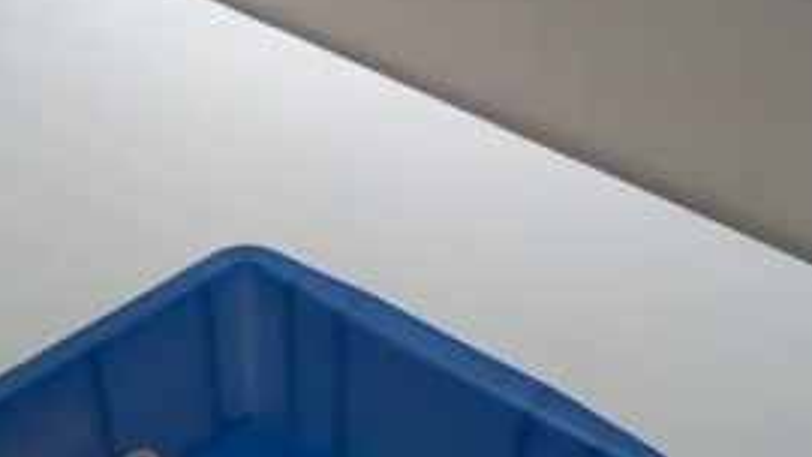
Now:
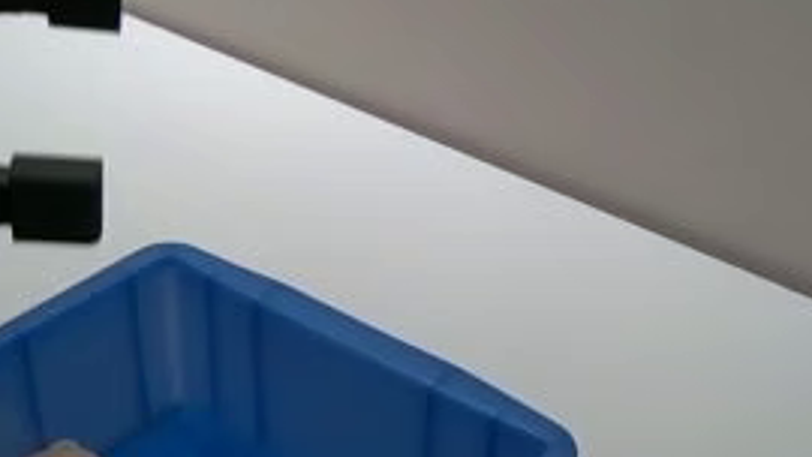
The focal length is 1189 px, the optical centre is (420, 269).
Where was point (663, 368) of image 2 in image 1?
[760, 384]
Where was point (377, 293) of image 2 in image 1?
[458, 296]
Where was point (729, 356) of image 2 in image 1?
out of view
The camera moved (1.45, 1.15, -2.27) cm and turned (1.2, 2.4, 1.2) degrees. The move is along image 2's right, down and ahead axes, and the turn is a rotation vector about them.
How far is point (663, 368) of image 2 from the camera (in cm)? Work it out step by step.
Match in image 1: (760, 384)
Lens distortion: small
Without the rotation = (760, 384) rotated by (-1.2, -2.4, -1.2) degrees = (710, 401)
Parallax in x = 710 − 663 = 47 px
Pixels from centre = 710 − 420 = 290 px
Depth = (focal length × move right − pixels from centre × move ahead) / parallax = (1189 × 1.45 − 290 × (-2.27)) / 47 = (1724.05 − (-658.3)) / 47 = 2382.35 / 47 = 50.7 cm
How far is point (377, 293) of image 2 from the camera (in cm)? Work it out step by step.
Match in image 1: (458, 296)
Lens distortion: small
Without the rotation = (458, 296) rotated by (-1.2, -2.4, -1.2) degrees = (409, 321)
Parallax in x = 409 − 377 = 32 px
Pixels from centre = 409 − 420 = -11 px
Depth = (focal length × move right − pixels from centre × move ahead) / parallax = (1189 × 1.45 − (-11) × (-2.27)) / 32 = (1724.05 − 24.97) / 32 = 1699.08 / 32 = 53.1 cm
